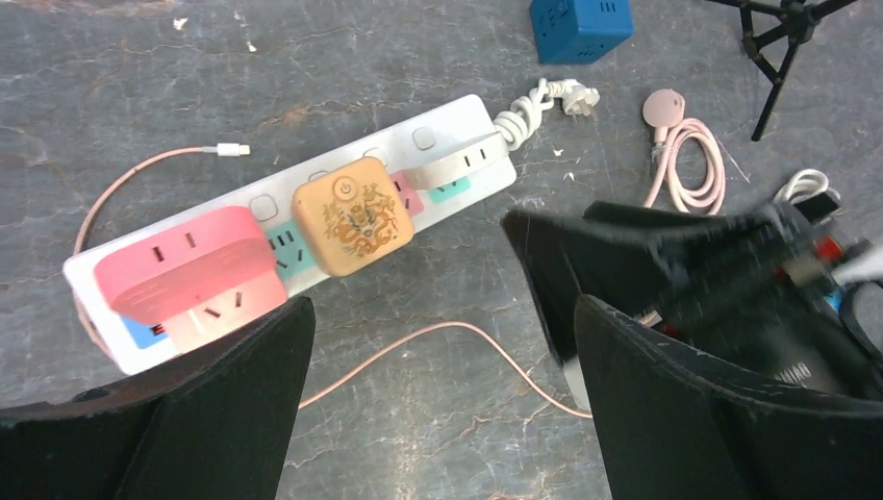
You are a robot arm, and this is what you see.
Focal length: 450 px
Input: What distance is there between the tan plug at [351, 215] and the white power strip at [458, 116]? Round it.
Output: ~14 centimetres
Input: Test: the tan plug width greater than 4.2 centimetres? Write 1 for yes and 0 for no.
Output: 1
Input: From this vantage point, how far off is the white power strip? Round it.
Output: ~35 centimetres
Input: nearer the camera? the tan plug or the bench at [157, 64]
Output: the tan plug
